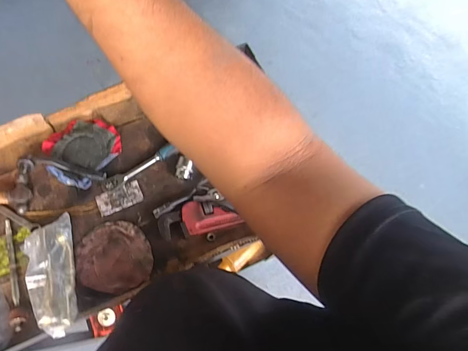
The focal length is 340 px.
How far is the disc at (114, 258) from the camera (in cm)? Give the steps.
Opposite edges: (75, 258), (153, 258)
Real span ≈ 15.9 cm
Span in pixels = 153 - 75 = 78 px
Depth = focal length * real span / span in pixels = 340 * 15.9 / 78 = 69.3 cm
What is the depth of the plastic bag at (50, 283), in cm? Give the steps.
Opposite edges: (46, 224), (55, 339)
Real span ≈ 22.2 cm
Span in pixels = sqrt((55 - 46)^2 + (339 - 224)^2) = 115 px
Depth = focal length * real span / span in pixels = 340 * 22.2 / 115 = 65.6 cm
